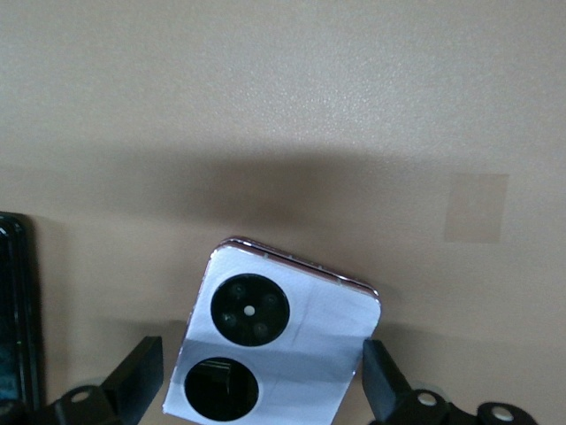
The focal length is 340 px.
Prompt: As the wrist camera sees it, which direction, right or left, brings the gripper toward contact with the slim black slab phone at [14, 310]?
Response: left

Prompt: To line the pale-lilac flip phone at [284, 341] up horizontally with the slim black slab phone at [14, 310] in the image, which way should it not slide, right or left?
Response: right

